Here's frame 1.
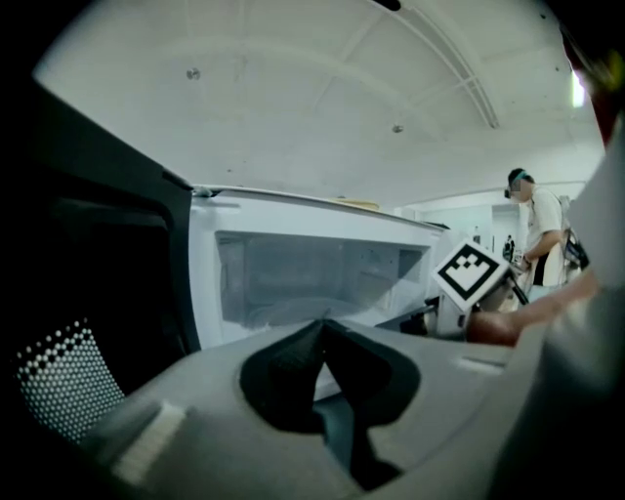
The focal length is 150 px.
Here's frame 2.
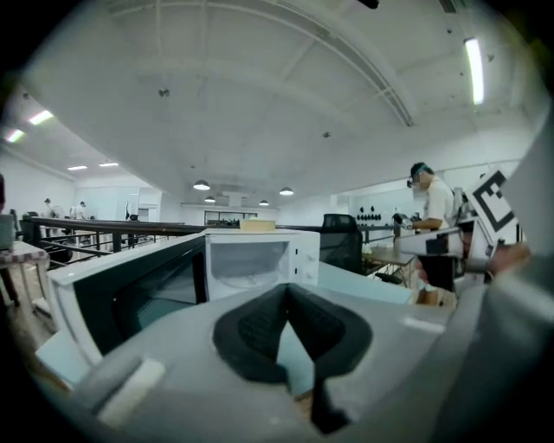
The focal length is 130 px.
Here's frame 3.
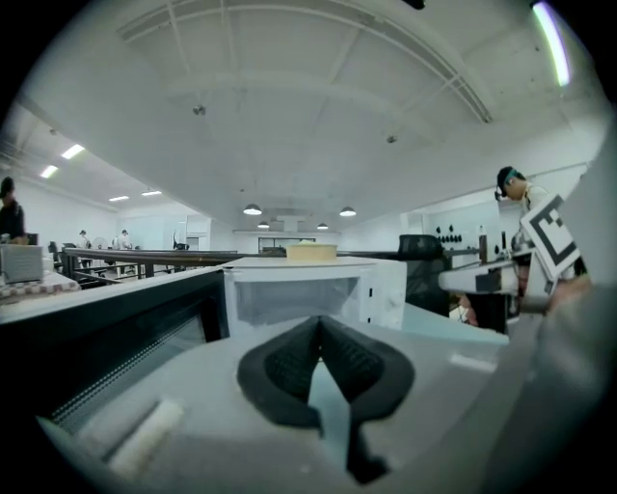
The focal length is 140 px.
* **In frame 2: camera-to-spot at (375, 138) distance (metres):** 2.7
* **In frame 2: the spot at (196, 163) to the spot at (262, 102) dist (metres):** 3.0
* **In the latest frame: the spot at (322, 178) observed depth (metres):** 4.1
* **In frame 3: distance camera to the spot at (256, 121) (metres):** 2.2
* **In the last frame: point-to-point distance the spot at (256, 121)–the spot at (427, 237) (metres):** 3.3
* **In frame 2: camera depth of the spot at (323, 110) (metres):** 2.3
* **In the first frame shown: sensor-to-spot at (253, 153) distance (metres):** 3.2
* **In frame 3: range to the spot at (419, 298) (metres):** 0.8
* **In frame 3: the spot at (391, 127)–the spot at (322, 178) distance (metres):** 2.3
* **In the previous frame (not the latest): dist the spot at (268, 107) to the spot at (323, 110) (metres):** 1.2
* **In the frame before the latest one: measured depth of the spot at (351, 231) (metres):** 1.2
